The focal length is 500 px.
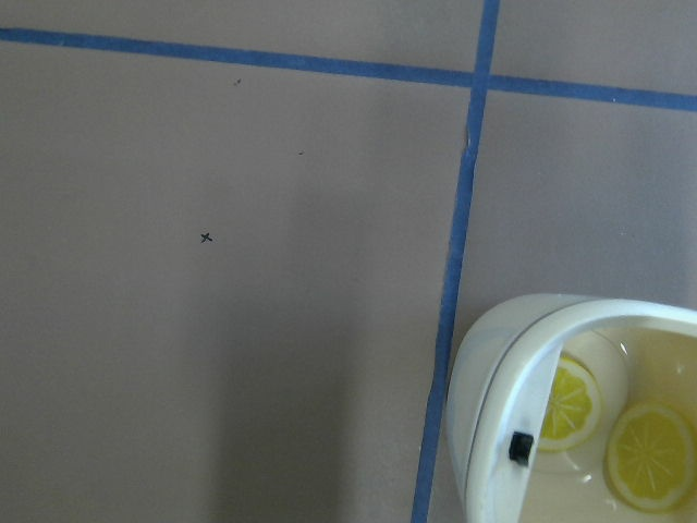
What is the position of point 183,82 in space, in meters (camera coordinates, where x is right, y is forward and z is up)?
(-0.114, 0.344, 0.121)

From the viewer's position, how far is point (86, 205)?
34.8 cm

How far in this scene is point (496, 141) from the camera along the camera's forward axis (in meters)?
0.329

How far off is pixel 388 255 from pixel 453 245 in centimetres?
4.3

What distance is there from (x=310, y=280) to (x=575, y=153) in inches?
7.52

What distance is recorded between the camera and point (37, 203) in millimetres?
351

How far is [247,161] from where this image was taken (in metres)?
0.340

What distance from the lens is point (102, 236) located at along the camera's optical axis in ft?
1.139

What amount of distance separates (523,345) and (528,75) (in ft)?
0.680

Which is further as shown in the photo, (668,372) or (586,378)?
(586,378)

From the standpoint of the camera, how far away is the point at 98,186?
34.7 cm

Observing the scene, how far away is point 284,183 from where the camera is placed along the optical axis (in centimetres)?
33.8

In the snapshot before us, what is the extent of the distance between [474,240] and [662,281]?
4.80 inches

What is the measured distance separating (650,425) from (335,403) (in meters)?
0.192

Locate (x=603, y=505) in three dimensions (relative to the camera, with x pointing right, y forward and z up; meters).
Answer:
(0.152, 0.300, -0.147)

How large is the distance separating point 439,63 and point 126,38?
0.704 ft

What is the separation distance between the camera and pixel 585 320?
189mm

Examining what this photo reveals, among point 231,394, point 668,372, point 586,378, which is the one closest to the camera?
point 668,372

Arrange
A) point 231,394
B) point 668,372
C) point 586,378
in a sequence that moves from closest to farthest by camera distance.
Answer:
point 668,372 < point 586,378 < point 231,394

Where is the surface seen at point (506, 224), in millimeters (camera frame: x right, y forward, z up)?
(102, 328, 23)

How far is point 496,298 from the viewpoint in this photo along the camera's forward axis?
32.9 cm

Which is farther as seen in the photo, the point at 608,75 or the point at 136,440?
the point at 136,440
